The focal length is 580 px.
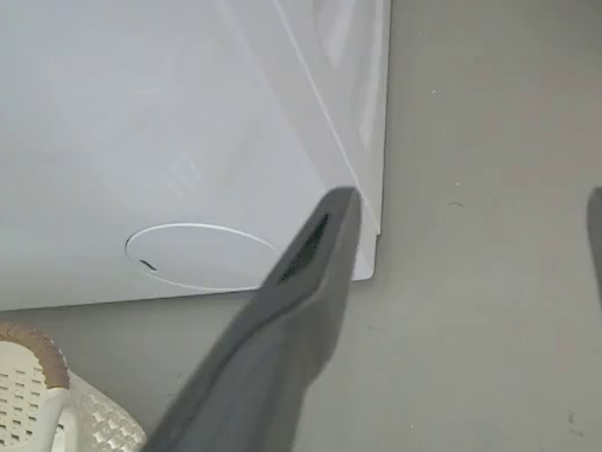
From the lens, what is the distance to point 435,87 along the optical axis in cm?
61.9

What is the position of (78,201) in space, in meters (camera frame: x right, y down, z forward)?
(-0.137, -0.018, 0.415)

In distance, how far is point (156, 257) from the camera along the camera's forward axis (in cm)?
47.4

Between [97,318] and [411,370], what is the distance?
0.958 feet

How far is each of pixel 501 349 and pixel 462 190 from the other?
0.16m

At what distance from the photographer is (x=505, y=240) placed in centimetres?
49.1

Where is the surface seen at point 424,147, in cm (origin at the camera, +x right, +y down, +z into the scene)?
(12.3, -8.0, 57.8)

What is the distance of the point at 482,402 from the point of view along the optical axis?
43.1 cm

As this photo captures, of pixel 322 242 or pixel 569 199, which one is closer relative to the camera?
pixel 322 242

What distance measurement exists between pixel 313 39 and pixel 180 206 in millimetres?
138

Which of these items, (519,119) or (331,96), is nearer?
(331,96)

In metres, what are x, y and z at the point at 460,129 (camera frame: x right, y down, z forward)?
(0.161, -0.100, 0.573)

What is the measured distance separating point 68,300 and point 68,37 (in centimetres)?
32.5

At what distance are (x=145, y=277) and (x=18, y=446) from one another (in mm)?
160

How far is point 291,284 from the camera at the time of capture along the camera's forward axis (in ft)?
0.30

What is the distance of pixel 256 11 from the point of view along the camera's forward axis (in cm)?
29.1

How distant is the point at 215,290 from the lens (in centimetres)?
52.4

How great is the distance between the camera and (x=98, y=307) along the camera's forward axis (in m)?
0.59

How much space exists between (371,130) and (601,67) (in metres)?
0.27

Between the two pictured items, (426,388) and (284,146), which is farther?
(426,388)

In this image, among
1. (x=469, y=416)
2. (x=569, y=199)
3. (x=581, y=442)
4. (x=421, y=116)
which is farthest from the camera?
(x=421, y=116)

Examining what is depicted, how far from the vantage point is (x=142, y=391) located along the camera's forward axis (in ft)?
1.75

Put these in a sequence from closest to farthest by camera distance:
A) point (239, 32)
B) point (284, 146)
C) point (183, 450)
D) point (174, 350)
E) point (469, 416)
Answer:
point (183, 450)
point (239, 32)
point (284, 146)
point (469, 416)
point (174, 350)
